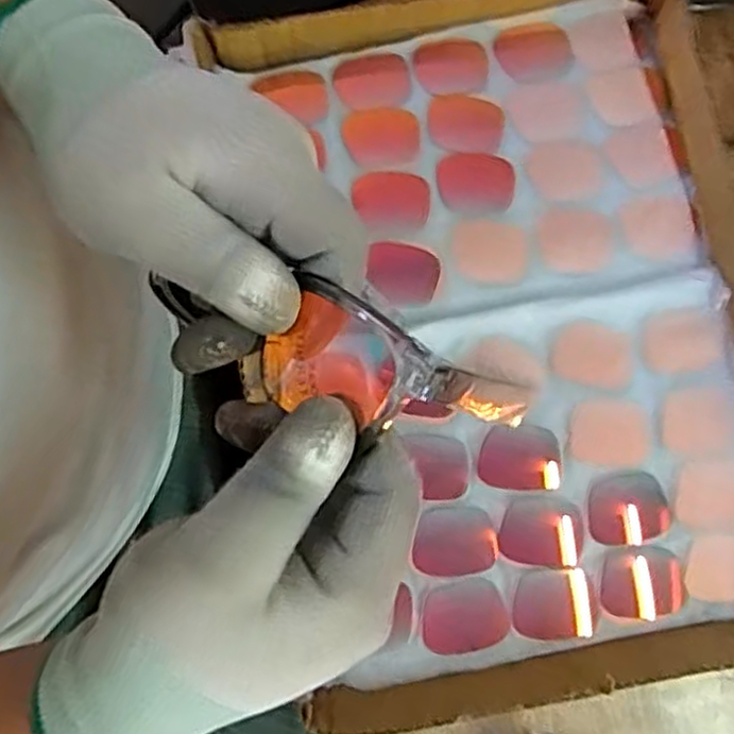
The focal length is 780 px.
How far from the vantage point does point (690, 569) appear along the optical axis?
0.46 metres

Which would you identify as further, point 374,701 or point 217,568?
point 374,701

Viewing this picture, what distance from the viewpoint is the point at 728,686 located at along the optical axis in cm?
46.2

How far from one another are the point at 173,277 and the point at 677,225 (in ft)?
1.20

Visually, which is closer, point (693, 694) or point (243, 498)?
point (243, 498)

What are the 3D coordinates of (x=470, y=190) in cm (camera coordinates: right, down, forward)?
(6.6, -11.3, 50.0)

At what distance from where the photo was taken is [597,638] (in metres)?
0.45

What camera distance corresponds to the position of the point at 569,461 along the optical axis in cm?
47.1

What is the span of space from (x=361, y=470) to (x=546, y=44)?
15.82 inches

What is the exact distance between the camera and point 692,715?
460 mm

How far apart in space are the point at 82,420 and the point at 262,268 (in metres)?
0.17

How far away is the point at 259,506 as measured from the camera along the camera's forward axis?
22.3 centimetres

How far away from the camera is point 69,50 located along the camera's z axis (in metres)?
0.25

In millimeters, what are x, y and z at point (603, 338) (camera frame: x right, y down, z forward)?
(147, -18, 483)

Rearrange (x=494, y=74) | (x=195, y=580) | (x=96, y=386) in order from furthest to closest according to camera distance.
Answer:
(x=494, y=74), (x=96, y=386), (x=195, y=580)

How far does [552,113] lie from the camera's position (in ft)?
1.68

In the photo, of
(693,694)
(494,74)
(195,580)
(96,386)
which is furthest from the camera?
(494,74)

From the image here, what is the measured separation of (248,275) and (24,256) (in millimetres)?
138

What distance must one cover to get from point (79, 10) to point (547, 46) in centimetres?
36.4

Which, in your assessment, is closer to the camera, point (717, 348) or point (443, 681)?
point (443, 681)

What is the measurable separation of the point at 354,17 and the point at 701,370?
30.7cm

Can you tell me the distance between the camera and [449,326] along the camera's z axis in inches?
18.82

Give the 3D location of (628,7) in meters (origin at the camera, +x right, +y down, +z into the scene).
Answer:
(0.177, -0.243, 0.528)
